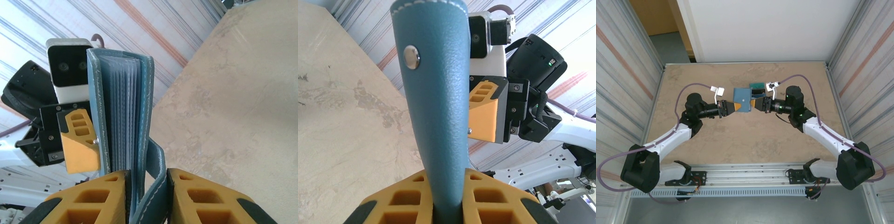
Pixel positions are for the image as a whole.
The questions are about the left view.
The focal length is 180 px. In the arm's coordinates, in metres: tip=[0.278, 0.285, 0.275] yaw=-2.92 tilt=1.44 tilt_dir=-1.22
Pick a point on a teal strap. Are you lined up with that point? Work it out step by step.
Teal strap: at (157, 161)
Where the gripper would land if lowered vertically: (149, 177)
Gap right in the image ≈ 0.009 m
Gap up in the image ≈ 0.003 m
Image right, in the arm's axes = (cos(yaw), sin(yaw)) = (cos(-2.92), sin(-2.92)) = (-0.976, -0.220)
Image up, in the arm's axes = (-sin(yaw), cos(yaw)) = (0.220, -0.976)
Move = gap right × image right + gap up × image up = 0.009 × (-0.976, -0.220) + 0.003 × (0.220, -0.976) = (-0.008, -0.005) m
Goal = tip + move = (0.278, 0.285) + (-0.008, -0.005) = (0.270, 0.280) m
Distance to move = √((-0.008)² + (-0.005)²) = 0.009 m
Lined up (within 0.02 m)? 0.009 < 0.02, so yes
